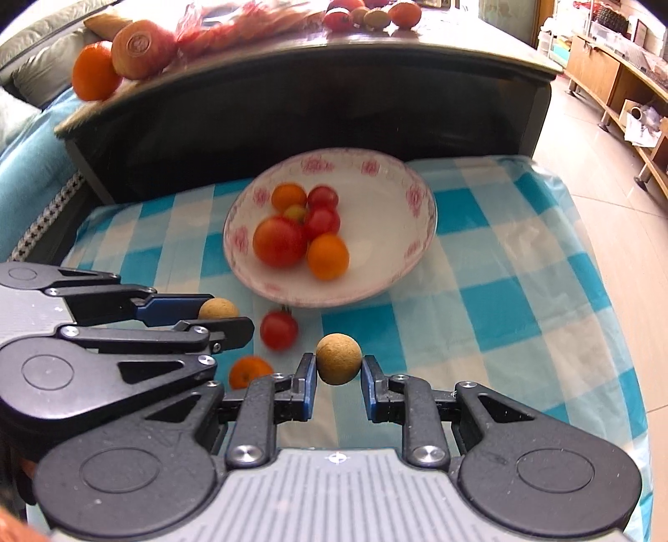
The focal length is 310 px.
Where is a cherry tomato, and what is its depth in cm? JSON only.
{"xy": [279, 330], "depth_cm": 21.2}
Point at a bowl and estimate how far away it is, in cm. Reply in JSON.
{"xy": [393, 234], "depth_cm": 25.5}
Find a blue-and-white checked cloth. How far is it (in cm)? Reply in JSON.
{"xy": [522, 292], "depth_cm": 21.8}
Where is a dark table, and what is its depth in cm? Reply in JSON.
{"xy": [334, 92], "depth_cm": 25.2}
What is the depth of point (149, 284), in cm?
26.9
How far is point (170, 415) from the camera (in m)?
0.075
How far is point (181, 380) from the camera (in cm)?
8.7
